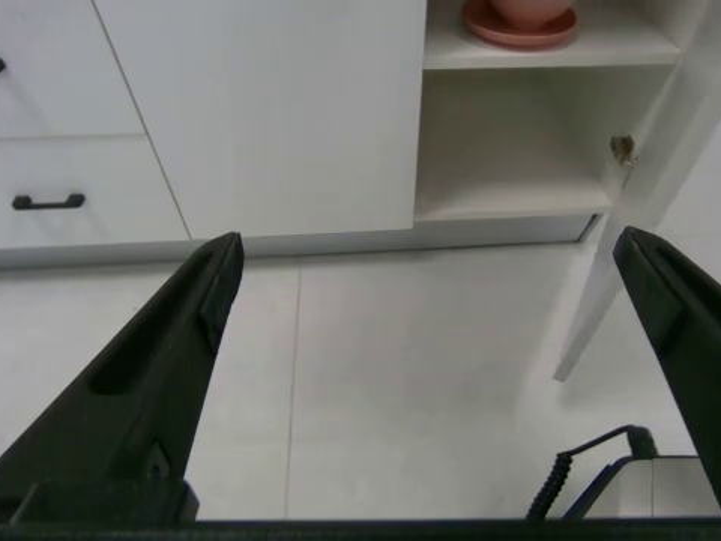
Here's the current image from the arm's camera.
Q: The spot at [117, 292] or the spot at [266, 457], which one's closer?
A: The spot at [266, 457]
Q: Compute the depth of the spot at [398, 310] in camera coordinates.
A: ~0.887 metres
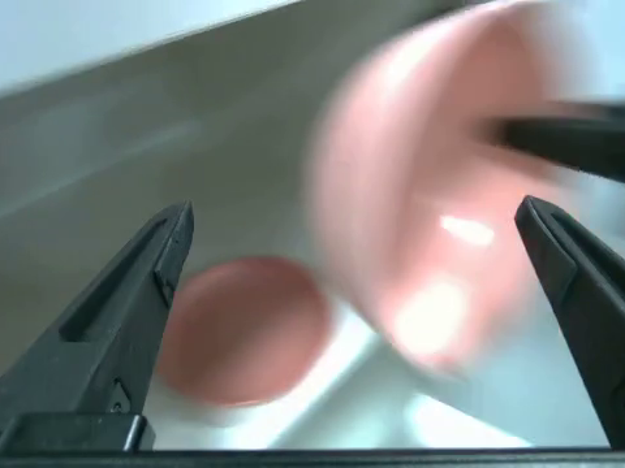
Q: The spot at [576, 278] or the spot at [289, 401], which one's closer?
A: The spot at [576, 278]
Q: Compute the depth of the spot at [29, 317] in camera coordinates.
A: ~0.432 metres
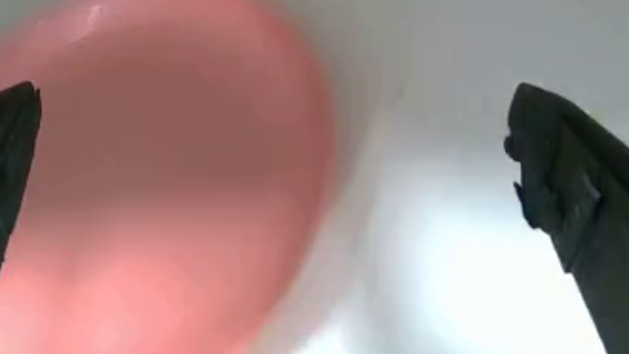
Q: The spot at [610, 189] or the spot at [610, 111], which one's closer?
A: The spot at [610, 189]
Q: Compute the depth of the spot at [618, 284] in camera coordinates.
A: ~0.097 metres
